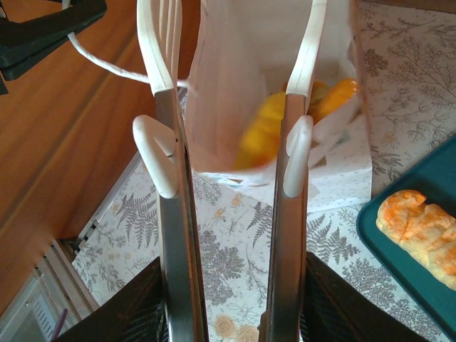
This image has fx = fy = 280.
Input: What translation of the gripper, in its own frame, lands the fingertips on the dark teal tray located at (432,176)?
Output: 9.6 in to the right; 3.2 in down; 8.9 in forward
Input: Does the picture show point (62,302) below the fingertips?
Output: Yes
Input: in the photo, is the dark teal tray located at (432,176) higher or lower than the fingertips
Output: Higher
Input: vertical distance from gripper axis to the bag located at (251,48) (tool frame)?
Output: 2.2 in up
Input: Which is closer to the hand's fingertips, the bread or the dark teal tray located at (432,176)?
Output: The bread
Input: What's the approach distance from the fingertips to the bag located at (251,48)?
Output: 11.1 in
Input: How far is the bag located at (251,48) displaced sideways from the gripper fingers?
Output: 0.9 in to the right
